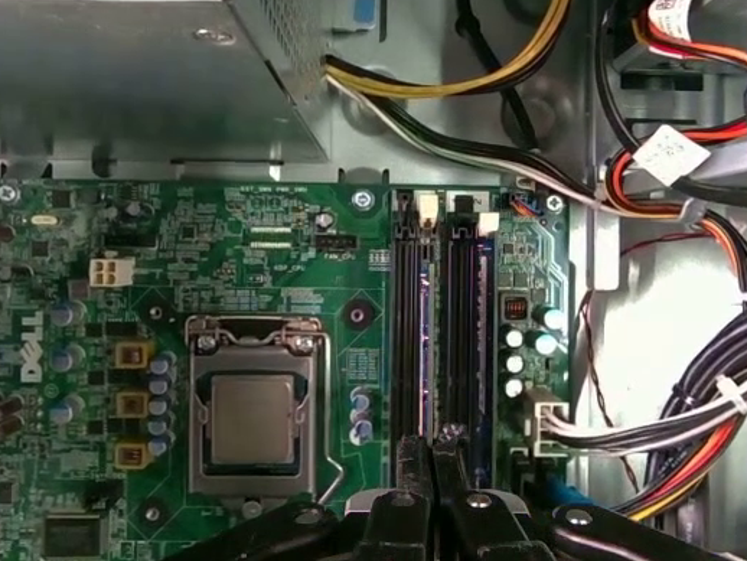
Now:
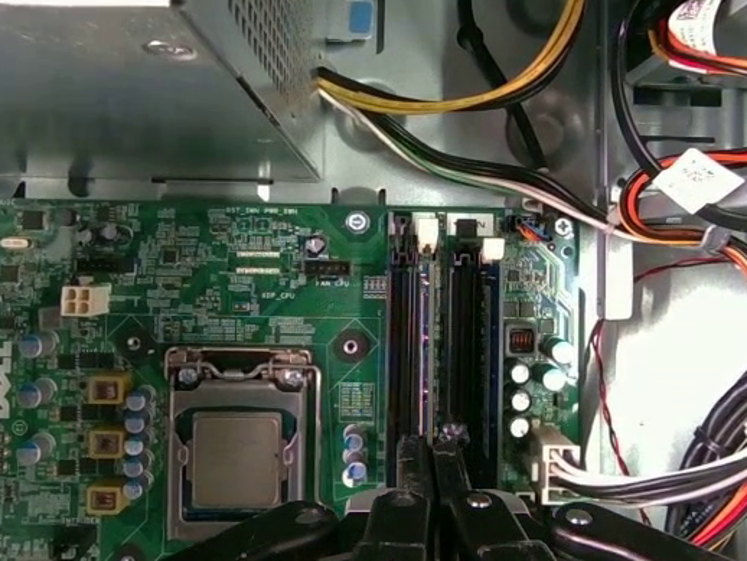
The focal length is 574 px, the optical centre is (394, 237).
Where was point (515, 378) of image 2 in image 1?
[510, 343]
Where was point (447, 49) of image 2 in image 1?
[446, 37]
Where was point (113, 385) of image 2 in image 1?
[138, 351]
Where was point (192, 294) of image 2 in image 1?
[209, 267]
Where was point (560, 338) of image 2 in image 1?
[551, 306]
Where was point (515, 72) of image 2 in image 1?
[508, 58]
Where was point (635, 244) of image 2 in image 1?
[621, 219]
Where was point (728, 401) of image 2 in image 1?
[702, 359]
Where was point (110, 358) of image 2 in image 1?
[134, 326]
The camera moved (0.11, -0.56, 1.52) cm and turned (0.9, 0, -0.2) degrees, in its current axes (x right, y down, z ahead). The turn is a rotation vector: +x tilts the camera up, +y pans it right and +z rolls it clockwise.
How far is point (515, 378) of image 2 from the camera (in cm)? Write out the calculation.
In image 1: (510, 343)
Lens distortion: small
With the camera's turn undone = (510, 343) rotated by (-0.9, 0, 0.2) degrees = (510, 353)
Parallax in y = 353 - 378 = -25 px
Pixels from centre = 353 - 237 = 116 px
Depth = (focal length * move down - pixels from centre * move ahead) / parallax = (574 * (-0.56) - 116 * 1.52) / (-25) = (-321.44 - 176.32) / (-25) = -497.76 / (-25) = 19.9 cm
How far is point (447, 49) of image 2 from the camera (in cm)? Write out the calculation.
In image 1: (446, 37)
Lens distortion: small
With the camera's turn undone = (446, 37) rotated by (-0.9, 0, 0.2) degrees = (446, 47)
Parallax in y = 47 - 49 = -2 px, too small to triangulate
Depth: about 21.5 cm
